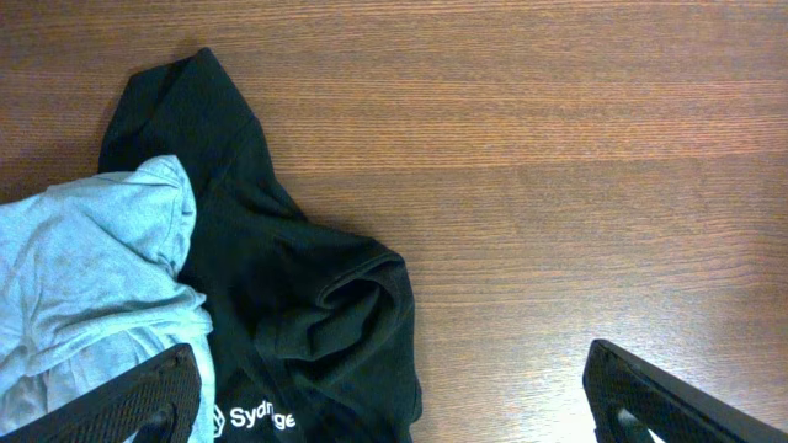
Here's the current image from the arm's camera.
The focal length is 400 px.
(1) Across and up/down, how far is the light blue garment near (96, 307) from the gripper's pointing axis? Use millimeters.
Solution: Left: 177 mm, down: 77 mm.
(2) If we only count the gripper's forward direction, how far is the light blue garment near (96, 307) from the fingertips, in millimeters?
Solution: 118 mm.
